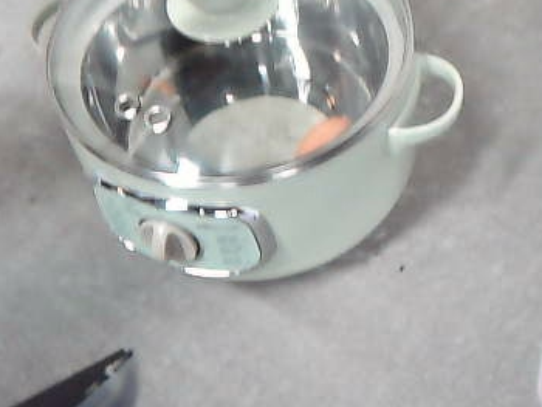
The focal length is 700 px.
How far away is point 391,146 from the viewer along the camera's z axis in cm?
44.1

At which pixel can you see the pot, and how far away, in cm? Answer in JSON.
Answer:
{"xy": [312, 212], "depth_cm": 43.9}

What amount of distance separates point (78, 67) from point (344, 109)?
197 millimetres

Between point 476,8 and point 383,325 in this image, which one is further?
point 476,8

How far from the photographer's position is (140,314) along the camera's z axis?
51.6cm

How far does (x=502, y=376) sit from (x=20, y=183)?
1.337 ft

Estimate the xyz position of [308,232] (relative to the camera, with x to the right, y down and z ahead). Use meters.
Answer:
(0.025, 0.019, 0.455)

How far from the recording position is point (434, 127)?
1.405 ft

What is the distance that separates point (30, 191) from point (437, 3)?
0.399 m

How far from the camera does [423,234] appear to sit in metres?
0.523

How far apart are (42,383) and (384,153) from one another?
28.1 centimetres

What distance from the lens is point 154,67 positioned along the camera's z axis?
22.13 inches

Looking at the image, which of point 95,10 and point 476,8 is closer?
point 95,10

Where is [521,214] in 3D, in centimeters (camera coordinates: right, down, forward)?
(19.2, 0.8, 52.1)

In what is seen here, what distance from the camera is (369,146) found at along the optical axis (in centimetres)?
42.3

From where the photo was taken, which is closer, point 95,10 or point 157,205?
point 157,205

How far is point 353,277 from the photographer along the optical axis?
0.510 meters

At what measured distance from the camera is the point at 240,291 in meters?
0.516
